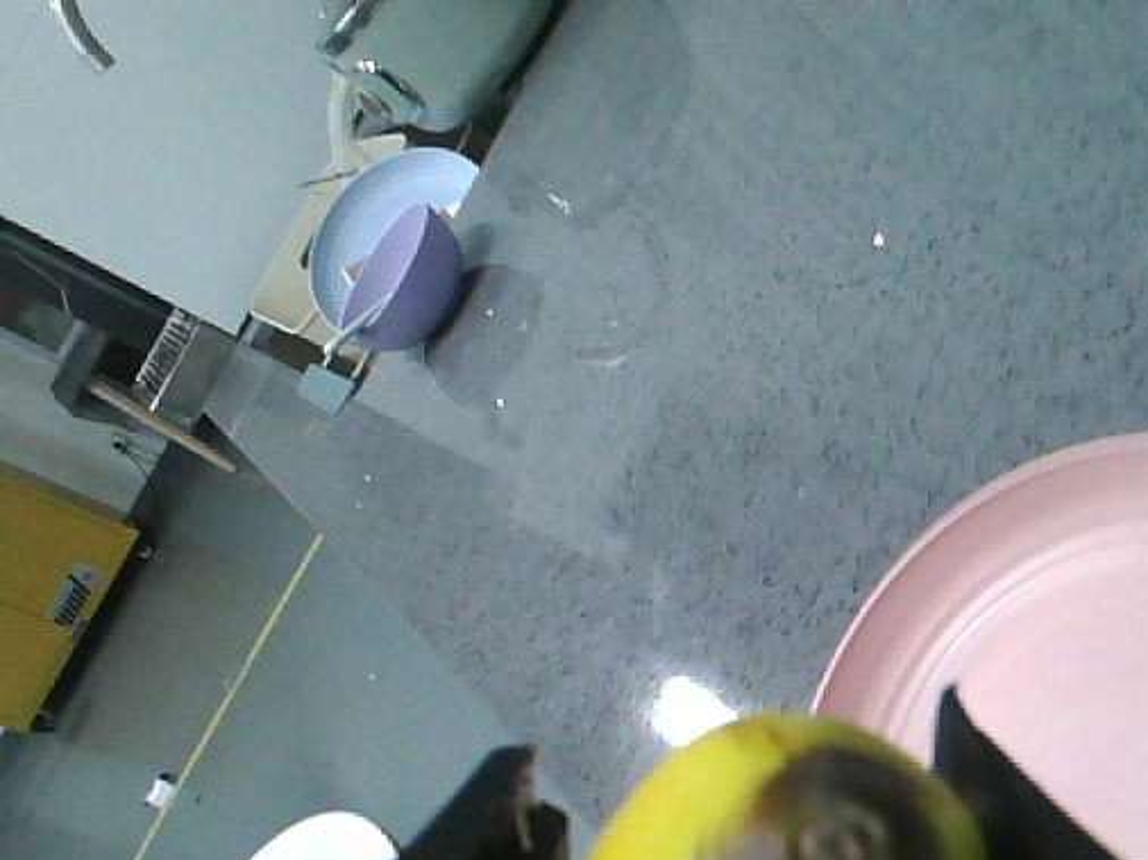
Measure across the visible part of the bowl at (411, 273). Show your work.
Physical size ≈ 12.3 cm
Opposite edges: (377, 347), (441, 217)
Size in the image = √((441 − 377)² + (347 − 217)²) = 145 px
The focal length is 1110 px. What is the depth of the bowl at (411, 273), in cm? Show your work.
Distance = focal length × physical size ÷ size in the image = 1110 × 12.3 ÷ 145 = 94.2 cm
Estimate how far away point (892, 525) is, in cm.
42.8
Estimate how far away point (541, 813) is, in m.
0.11
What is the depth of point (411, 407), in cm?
91.9
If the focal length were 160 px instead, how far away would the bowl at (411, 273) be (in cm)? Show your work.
Distance = focal length × physical size ÷ size in the image = 160 × 12.3 ÷ 145 = 13.6 cm
